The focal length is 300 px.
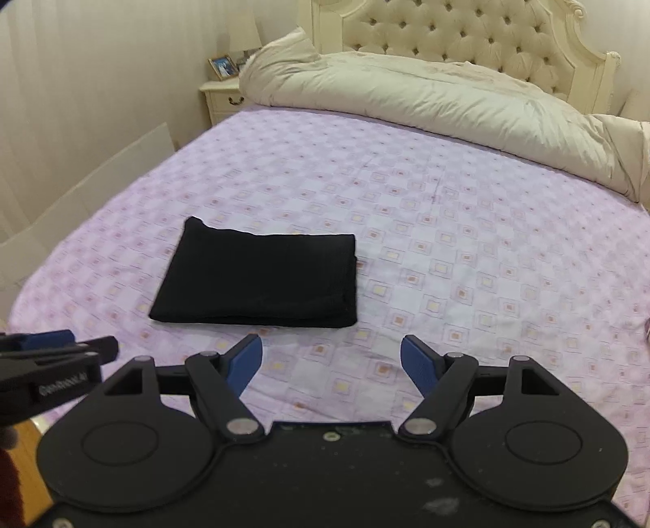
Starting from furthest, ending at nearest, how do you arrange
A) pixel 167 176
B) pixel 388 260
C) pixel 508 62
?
pixel 508 62
pixel 167 176
pixel 388 260

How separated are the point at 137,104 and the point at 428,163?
1494mm

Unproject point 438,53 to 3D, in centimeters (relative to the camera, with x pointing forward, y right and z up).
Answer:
(148.6, 69.9, 145.5)

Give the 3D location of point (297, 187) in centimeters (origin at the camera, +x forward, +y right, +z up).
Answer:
(56.3, -7.5, 16.3)

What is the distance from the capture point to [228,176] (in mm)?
608

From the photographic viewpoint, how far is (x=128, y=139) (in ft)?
3.77

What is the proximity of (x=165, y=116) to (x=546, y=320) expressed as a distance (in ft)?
6.03

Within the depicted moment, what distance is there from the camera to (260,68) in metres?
0.95

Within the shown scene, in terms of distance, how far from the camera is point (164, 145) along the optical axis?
134.7cm

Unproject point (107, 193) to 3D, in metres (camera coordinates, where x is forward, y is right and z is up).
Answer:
(1.146, -1.191, 0.396)

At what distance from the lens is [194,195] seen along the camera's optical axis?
56.4 cm

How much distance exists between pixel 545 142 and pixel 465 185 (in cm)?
40.3

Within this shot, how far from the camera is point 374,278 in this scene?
41.0cm

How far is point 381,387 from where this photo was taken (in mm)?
301

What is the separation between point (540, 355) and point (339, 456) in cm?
39.1

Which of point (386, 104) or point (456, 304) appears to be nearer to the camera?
point (456, 304)

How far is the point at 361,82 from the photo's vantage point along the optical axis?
2.674ft

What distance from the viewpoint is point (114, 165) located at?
3.724 feet

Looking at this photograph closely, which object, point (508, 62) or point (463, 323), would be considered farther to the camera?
point (508, 62)

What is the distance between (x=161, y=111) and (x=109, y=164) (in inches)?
16.35

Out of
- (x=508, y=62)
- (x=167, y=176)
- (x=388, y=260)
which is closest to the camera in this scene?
(x=388, y=260)

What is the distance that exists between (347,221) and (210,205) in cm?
27.6
